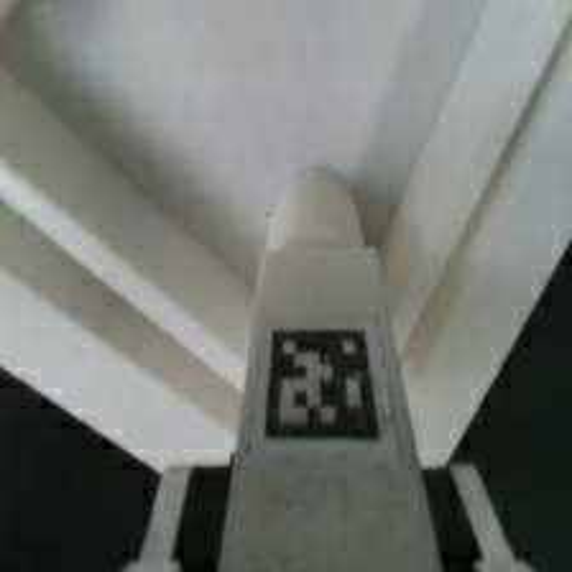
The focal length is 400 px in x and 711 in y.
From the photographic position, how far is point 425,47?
0.405 ft

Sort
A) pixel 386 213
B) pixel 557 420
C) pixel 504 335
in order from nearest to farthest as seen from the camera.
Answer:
pixel 504 335 → pixel 386 213 → pixel 557 420

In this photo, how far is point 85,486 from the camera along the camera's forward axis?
17.6 centimetres

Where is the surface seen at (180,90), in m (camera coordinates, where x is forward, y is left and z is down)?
(0.126, 0.034, -0.033)

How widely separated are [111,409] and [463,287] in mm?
108

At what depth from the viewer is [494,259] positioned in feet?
0.359

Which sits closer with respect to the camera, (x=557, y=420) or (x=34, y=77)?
(x=34, y=77)

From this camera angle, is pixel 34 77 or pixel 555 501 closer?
pixel 34 77

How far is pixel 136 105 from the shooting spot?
0.127 metres

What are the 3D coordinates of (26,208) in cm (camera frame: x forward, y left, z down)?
(10.8, 7.0, -1.1)

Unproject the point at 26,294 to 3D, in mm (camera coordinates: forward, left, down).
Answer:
(116, 76, 2)

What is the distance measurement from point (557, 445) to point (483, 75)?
10.9 centimetres

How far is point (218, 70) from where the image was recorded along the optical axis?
12.4cm

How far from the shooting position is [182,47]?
122mm

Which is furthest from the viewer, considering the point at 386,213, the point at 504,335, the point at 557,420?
the point at 557,420

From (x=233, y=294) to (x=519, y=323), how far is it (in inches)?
3.39

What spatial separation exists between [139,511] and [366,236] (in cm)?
12.2

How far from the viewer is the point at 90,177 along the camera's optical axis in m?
0.122

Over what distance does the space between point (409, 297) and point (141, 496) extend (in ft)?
0.418

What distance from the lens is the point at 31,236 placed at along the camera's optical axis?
0.122 m

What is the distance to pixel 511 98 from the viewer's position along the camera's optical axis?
0.333 ft

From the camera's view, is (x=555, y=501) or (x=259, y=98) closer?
(x=259, y=98)

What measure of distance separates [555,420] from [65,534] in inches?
8.43
